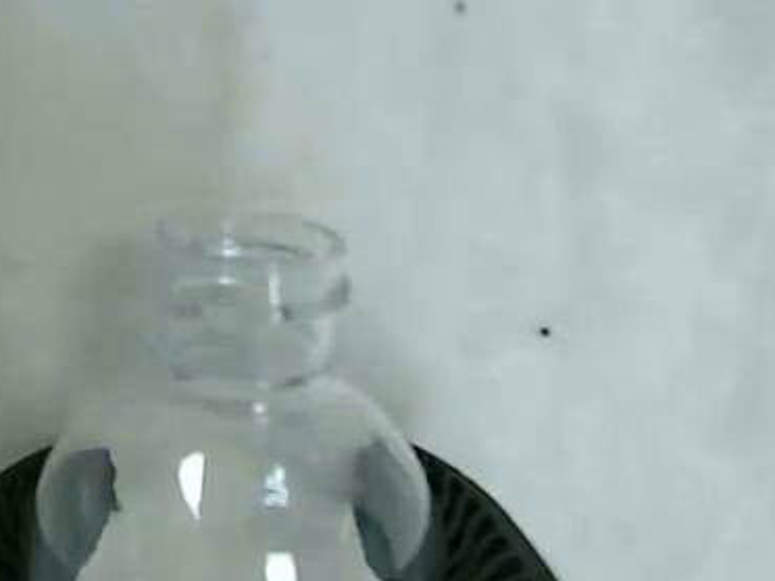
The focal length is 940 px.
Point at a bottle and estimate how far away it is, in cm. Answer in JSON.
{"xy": [232, 511], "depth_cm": 12.8}
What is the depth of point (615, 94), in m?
0.107
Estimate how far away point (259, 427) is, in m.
0.122
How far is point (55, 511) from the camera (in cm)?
11.9
